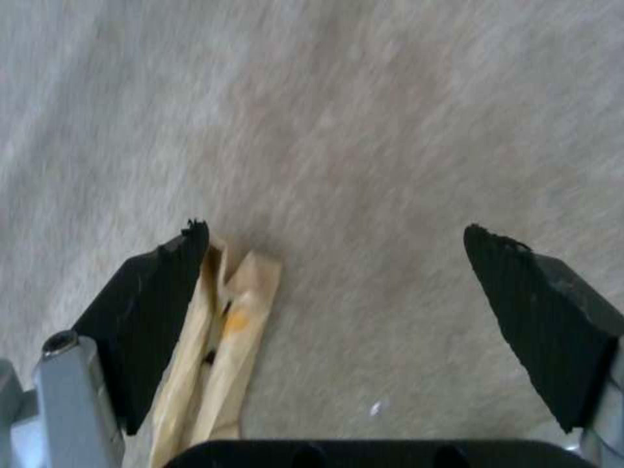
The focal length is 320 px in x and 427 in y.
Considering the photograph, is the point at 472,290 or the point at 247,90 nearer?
the point at 472,290

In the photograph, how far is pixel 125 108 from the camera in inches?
12.39

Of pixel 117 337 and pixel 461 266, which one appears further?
pixel 461 266

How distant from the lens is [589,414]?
7.8 cm

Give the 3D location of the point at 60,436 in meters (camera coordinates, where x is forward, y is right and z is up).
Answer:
(0.058, -0.046, -0.027)

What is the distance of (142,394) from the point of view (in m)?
0.08

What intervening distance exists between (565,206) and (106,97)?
0.42 m

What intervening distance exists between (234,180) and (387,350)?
0.575 ft

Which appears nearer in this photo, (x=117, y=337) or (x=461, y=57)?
(x=117, y=337)

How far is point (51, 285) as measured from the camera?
1.041ft

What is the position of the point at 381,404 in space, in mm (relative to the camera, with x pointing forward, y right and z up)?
(261, 56, -104)

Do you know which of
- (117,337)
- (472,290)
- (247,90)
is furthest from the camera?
(247,90)

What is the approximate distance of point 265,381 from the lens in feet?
0.91

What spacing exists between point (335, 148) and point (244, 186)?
0.09 metres

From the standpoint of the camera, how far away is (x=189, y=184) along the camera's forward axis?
0.30 metres

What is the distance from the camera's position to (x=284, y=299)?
279 mm

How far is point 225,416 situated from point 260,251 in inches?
4.24

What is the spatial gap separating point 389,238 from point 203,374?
17.6cm

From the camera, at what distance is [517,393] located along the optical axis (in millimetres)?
245

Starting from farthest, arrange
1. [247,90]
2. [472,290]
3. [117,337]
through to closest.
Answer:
1. [247,90]
2. [472,290]
3. [117,337]

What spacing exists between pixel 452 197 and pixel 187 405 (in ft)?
0.82

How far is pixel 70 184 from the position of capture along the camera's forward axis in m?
0.32

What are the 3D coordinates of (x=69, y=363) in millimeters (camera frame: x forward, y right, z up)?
(64, -50, -19)
